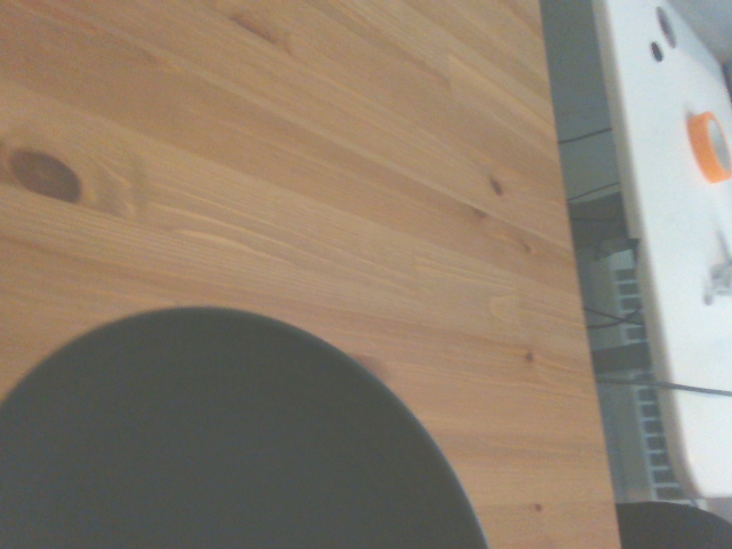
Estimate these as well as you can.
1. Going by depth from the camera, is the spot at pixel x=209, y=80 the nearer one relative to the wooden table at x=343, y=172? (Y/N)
Y
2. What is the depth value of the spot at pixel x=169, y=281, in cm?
Relative to the camera, the spot at pixel x=169, y=281 sits at a depth of 33.9cm.
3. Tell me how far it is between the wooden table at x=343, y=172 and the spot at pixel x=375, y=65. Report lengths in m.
The real-world distance between the wooden table at x=343, y=172 and the spot at pixel x=375, y=65 is approximately 0.102m.
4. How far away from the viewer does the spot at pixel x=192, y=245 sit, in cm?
The spot at pixel x=192, y=245 is at a depth of 35.3cm.
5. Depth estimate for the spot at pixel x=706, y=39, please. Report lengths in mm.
The camera is separated from the spot at pixel x=706, y=39 by 1217mm.
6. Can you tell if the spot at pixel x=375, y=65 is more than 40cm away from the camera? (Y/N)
Y
